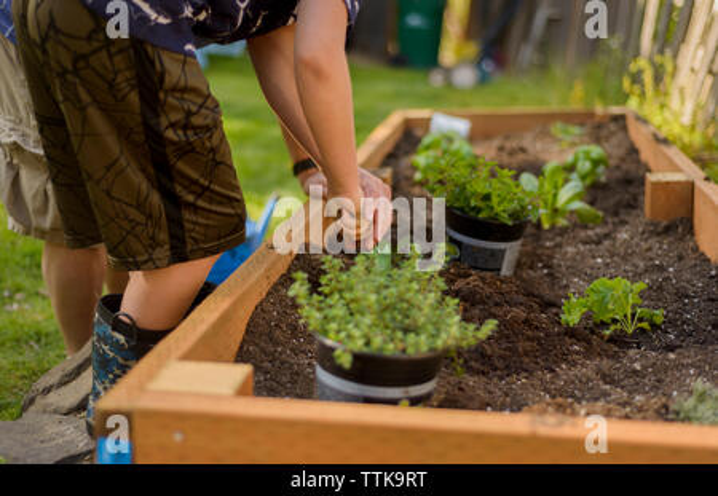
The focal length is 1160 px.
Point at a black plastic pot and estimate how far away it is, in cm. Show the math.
Position in the image: (375, 377)
Edge pixels: (316, 373), (436, 378)
Size in the image = √((436 − 316)² + (378 − 373)²) = 120 px
Real size ≈ 14.9 cm
Depth = focal length × real size / size in the image = 1160 × 14.9 / 120 = 144.0 cm
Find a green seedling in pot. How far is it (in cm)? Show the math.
Position in the image: (383, 308)
Edge pixels: (289, 292), (493, 329)
Size in the image = √((493 − 289)² + (329 − 292)²) = 207 px
Real size ≈ 26.2 cm
Depth = focal length × real size / size in the image = 1160 × 26.2 / 207 = 146.8 cm
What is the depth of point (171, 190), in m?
1.558
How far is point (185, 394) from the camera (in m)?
1.350
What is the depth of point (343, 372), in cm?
144.8
